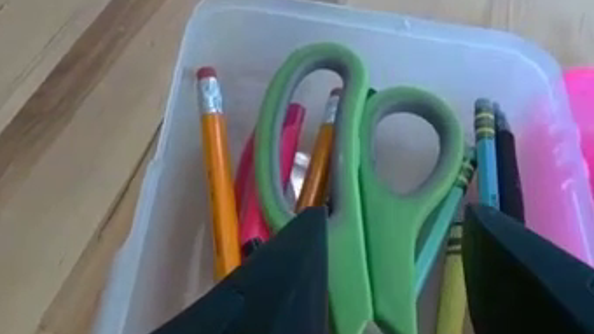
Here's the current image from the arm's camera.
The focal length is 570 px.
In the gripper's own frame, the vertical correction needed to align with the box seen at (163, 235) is 1.4 inches down.
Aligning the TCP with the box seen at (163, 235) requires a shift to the left.
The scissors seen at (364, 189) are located 1.8 inches from the end effector's fingertips.
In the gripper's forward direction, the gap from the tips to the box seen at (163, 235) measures 2.3 inches.
